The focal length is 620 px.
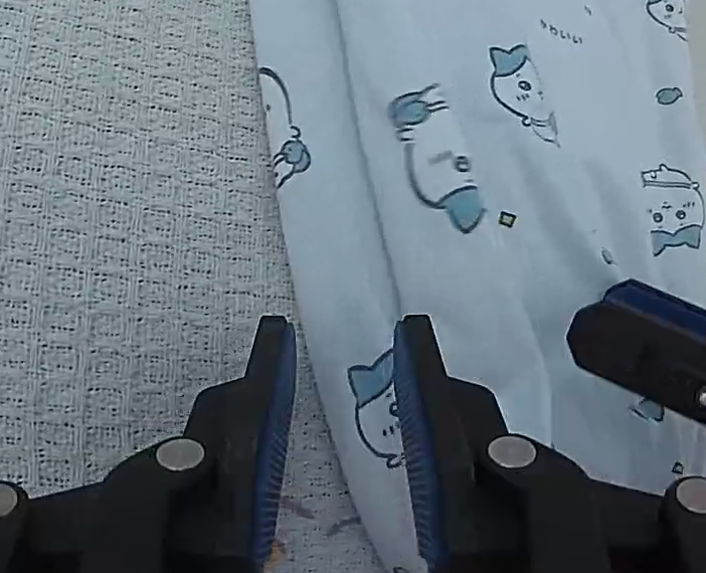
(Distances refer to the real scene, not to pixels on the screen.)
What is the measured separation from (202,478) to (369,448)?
0.079 m

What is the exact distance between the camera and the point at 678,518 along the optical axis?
0.229ft

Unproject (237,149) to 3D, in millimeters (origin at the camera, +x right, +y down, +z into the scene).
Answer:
(-31, -36, 160)

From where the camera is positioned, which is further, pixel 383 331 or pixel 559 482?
pixel 383 331

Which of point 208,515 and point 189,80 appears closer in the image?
point 208,515

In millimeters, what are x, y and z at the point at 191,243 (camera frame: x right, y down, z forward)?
(-40, -10, 151)

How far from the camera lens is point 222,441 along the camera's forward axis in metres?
0.088

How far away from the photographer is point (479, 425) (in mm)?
93

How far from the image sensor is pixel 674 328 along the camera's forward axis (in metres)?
0.148

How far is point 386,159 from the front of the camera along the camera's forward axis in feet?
0.517

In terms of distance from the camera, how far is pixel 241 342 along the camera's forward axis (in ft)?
0.509

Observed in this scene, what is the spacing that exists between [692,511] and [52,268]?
0.135 m

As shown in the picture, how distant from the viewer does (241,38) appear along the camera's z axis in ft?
0.532

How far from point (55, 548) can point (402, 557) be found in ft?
0.350

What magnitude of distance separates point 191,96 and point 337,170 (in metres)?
0.044

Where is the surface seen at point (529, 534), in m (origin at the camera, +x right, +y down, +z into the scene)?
(0.021, 0.031, 0.069)

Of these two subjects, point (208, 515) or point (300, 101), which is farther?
point (300, 101)

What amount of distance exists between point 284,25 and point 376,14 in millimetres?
26

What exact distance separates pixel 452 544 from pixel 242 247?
10.3cm

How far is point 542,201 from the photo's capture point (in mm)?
186

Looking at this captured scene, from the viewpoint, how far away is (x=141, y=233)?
14.5 cm
